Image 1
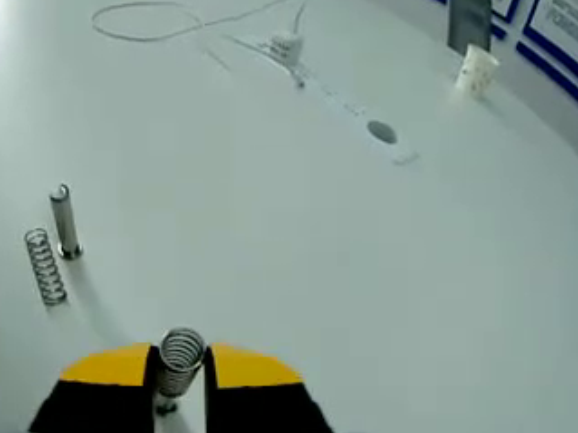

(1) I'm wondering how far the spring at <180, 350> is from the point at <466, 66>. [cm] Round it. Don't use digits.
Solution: sixty-nine centimetres
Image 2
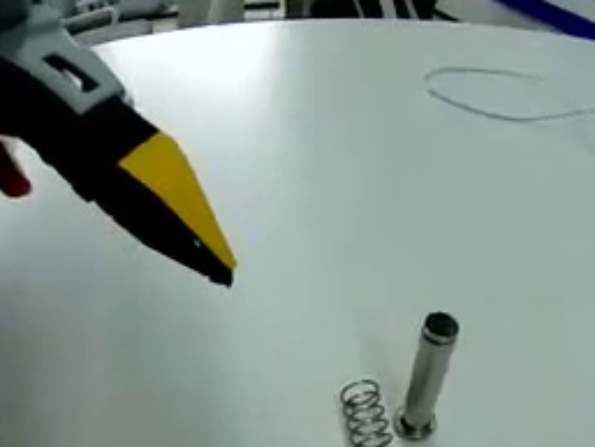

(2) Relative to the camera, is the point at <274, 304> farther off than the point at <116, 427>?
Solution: yes
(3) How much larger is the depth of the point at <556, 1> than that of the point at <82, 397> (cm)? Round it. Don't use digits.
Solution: two hundred fifty-one centimetres
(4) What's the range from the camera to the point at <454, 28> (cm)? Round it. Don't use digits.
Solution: seventy-two centimetres
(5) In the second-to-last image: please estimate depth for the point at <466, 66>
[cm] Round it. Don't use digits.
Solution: sixty-one centimetres
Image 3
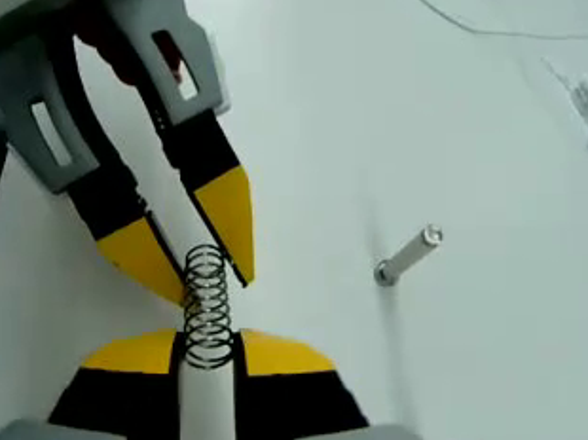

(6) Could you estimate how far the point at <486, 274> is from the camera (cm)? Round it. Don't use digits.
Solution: twenty-six centimetres
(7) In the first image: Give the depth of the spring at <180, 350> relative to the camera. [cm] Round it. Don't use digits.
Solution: twelve centimetres
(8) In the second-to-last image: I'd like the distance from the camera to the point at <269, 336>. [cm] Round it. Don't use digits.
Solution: twenty-one centimetres
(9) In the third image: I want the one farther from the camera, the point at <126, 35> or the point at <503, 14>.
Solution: the point at <503, 14>
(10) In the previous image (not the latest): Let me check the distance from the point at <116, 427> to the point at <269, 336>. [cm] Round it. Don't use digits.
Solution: eight centimetres
